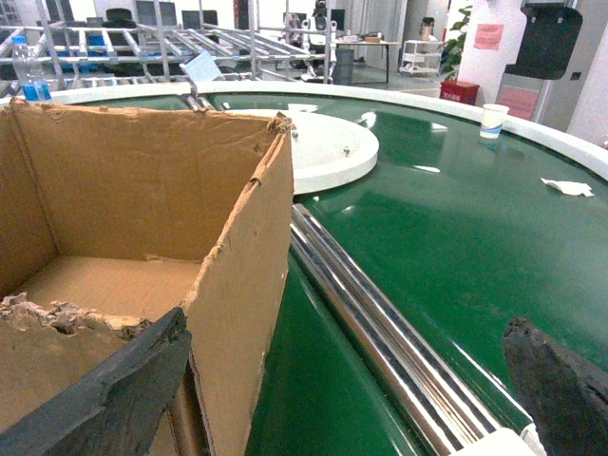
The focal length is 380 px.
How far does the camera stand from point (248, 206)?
228mm

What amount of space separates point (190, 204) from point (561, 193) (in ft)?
2.51

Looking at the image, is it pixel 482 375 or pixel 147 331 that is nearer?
pixel 147 331

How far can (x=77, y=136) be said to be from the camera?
42.3cm

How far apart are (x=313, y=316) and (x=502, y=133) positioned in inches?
40.29

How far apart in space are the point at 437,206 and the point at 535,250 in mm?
185

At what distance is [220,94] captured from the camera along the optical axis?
5.269 feet

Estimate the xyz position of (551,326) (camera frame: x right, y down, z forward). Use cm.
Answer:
(28.6, 10.7, 45.5)

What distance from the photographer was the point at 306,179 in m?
0.72

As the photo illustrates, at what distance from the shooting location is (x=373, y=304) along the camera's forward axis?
1.527 ft

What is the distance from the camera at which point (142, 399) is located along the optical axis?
77 mm

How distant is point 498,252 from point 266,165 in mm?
453

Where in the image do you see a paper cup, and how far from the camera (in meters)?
[493, 119], 1.126 meters

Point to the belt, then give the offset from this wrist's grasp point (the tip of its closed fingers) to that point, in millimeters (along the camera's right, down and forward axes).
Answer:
[456, 229], offset (239, -34, 553)

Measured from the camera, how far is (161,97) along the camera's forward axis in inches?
59.78

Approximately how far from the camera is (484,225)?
0.67 m

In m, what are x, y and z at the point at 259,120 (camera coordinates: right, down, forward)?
(-0.053, -0.122, 0.402)

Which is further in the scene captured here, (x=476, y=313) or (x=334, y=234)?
(x=334, y=234)

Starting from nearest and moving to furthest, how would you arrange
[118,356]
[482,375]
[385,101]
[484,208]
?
[118,356] → [482,375] → [484,208] → [385,101]
